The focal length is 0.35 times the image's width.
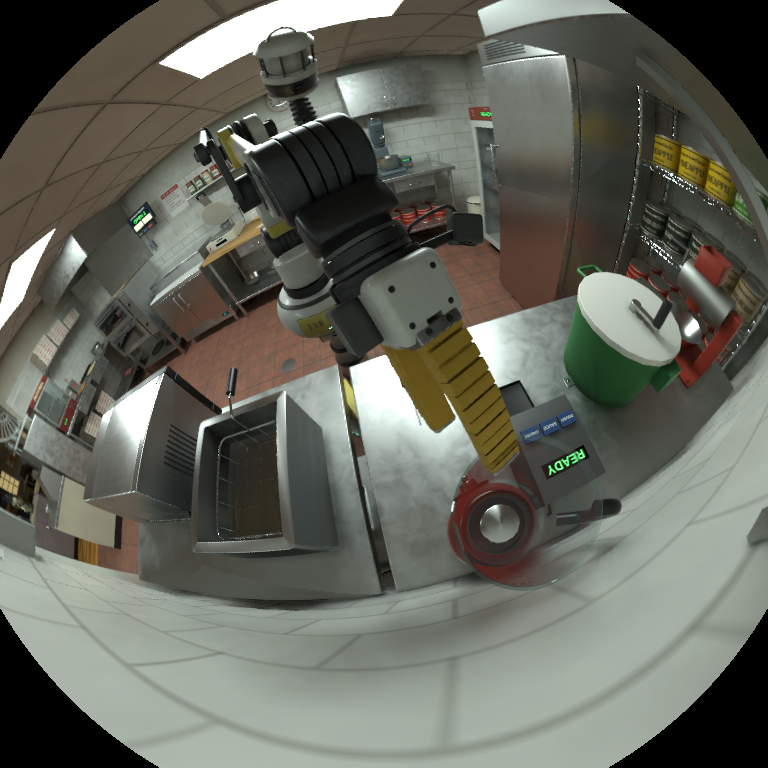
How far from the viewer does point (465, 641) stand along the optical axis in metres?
0.123

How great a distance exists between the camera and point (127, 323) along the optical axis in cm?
223.7

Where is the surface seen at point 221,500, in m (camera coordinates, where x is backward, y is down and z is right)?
(-0.511, 0.275, -0.384)

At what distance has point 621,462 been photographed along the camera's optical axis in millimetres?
436

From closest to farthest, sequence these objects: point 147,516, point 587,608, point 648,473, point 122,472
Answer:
point 587,608 < point 648,473 < point 122,472 < point 147,516

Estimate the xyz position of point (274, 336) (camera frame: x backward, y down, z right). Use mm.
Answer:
(-2512, -477, -1100)

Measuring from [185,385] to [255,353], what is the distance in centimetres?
192.6

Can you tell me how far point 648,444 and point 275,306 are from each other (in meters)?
3.263

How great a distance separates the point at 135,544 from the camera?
59.97 inches

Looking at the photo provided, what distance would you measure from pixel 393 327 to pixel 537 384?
23.82 inches

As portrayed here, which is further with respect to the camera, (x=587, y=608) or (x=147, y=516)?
(x=147, y=516)

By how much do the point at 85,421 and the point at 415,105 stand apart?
5.449 metres

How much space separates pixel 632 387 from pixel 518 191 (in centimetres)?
150.7

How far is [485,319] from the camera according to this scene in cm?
195.0

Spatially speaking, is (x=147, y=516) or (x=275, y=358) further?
(x=275, y=358)

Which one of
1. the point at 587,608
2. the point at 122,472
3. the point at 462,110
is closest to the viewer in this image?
the point at 587,608

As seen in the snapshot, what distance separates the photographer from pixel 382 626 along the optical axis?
0.212 metres

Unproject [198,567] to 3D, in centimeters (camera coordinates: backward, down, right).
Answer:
(-53.2, 54.9, -55.5)

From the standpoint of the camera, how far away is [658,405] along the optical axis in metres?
0.460

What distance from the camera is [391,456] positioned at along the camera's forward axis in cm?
61.3

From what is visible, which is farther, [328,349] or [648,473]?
[328,349]

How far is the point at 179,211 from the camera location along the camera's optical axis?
81.52 inches

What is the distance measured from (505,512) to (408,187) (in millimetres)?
2815
